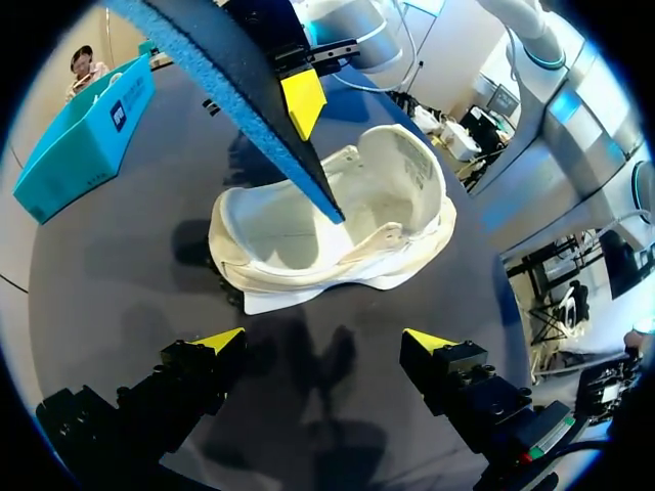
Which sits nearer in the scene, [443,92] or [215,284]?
[215,284]

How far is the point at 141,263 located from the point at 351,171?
0.259 metres

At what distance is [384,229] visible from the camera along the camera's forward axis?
135 millimetres

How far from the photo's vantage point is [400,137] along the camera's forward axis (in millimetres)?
116

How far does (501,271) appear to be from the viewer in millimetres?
306

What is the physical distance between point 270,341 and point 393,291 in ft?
0.492

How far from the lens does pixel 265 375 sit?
0.182 metres

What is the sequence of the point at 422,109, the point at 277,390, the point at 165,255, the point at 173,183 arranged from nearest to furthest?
the point at 277,390 < the point at 165,255 < the point at 173,183 < the point at 422,109

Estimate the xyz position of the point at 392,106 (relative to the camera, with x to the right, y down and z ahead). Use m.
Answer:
(0.171, -0.367, 0.446)

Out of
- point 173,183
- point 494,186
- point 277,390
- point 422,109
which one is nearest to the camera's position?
point 277,390

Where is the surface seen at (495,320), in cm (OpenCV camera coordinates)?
(28.1, 11.6, 26.2)

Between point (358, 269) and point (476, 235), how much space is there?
0.295m

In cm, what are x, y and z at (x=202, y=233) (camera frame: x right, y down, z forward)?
(-14.5, -2.0, 22.5)

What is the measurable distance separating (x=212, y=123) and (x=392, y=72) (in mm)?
2230

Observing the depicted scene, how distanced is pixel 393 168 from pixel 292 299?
151 millimetres

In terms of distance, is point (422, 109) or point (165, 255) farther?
point (422, 109)

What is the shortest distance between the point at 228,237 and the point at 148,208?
0.220 m

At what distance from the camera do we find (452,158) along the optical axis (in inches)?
70.51

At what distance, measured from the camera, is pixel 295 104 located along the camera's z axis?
8.2cm

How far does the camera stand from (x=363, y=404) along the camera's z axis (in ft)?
0.613

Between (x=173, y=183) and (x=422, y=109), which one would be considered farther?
(x=422, y=109)

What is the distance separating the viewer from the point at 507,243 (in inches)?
21.36

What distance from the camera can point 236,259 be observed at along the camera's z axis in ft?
0.405
